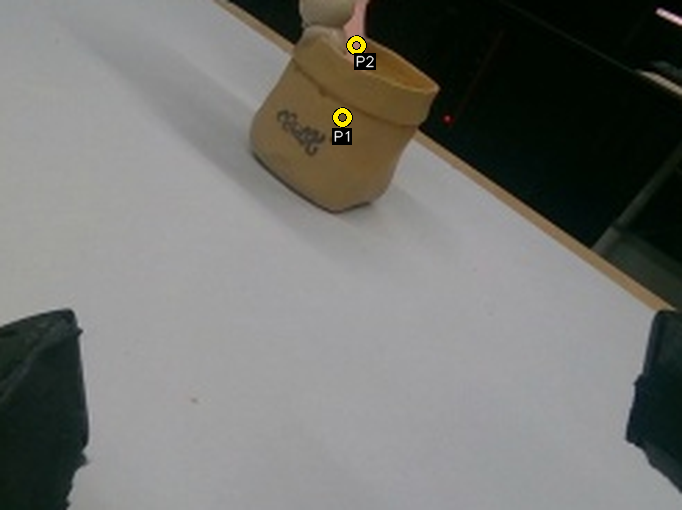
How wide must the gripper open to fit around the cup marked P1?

About 0.075 m.

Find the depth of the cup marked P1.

About 0.303 m.

